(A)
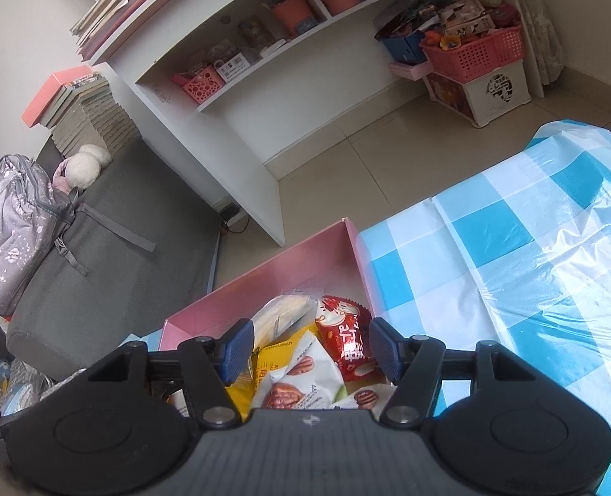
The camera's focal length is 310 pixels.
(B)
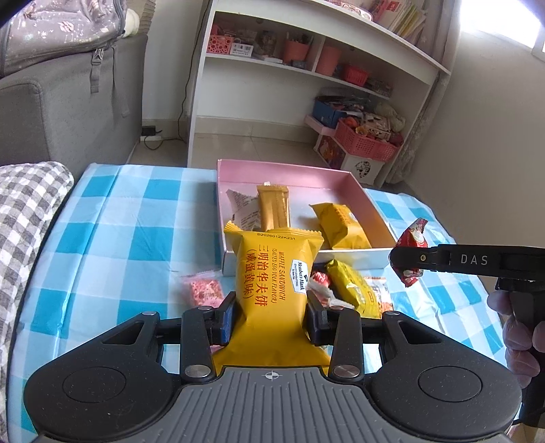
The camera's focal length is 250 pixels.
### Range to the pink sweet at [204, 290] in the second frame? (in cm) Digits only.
25.4

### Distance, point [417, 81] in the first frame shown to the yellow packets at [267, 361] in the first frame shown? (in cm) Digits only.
117.5

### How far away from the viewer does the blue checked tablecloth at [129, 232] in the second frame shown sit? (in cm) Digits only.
30.1

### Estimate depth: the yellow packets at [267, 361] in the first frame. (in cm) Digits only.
21.4

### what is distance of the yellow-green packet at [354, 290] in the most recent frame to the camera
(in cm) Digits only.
27.4

